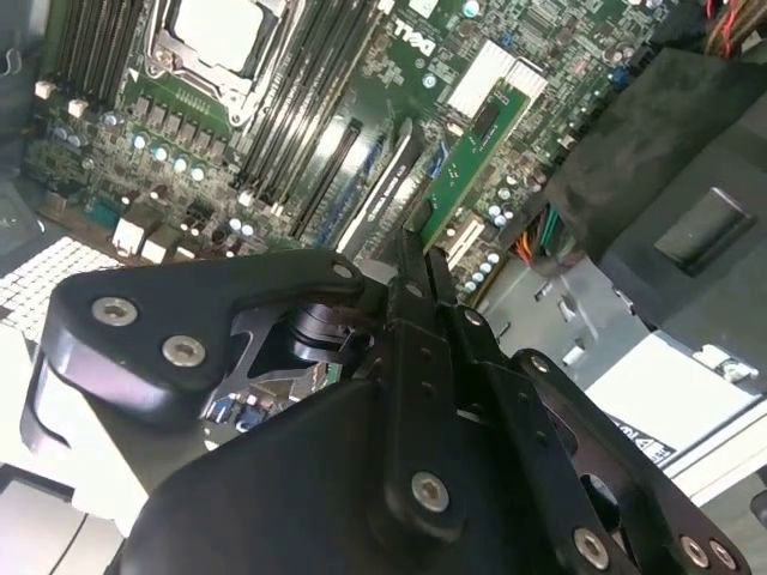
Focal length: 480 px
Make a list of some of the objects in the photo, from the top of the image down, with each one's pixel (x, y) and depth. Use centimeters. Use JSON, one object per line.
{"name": "black memory slot", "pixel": [126, 20], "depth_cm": 27.4}
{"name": "black memory slot", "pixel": [310, 30], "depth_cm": 27.3}
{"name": "black memory slot", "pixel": [62, 54], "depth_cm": 28.5}
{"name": "black memory slot", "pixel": [91, 68], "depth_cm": 29.0}
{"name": "black memory slot", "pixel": [290, 104], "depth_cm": 29.4}
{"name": "black memory slot", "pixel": [300, 115], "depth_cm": 29.8}
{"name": "black memory slot", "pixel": [352, 131], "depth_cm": 30.3}
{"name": "green computer motherboard", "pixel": [163, 131], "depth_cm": 30.9}
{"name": "black memory slot", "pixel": [295, 161], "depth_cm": 31.4}
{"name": "black plastic part", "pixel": [664, 193], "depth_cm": 19.7}

